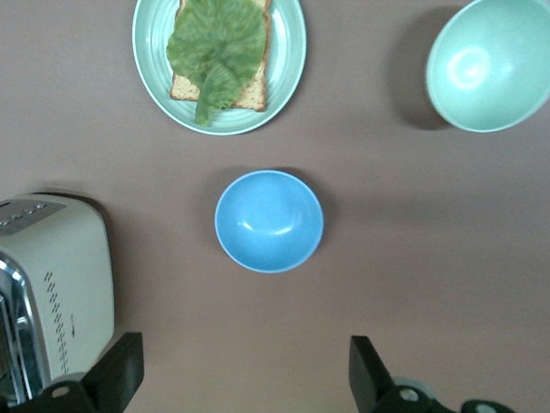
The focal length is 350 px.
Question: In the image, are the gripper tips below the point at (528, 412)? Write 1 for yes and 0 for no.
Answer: 0.

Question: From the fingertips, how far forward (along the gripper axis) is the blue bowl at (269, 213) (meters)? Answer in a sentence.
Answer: Depth-wise, along the approach, the blue bowl at (269, 213) lies in front of the fingers by 0.318 meters.

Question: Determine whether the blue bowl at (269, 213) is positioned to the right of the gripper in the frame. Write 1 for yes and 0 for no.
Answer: 1

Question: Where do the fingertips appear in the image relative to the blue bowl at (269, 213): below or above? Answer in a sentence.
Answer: The fingertips appear below the blue bowl at (269, 213) in the image.

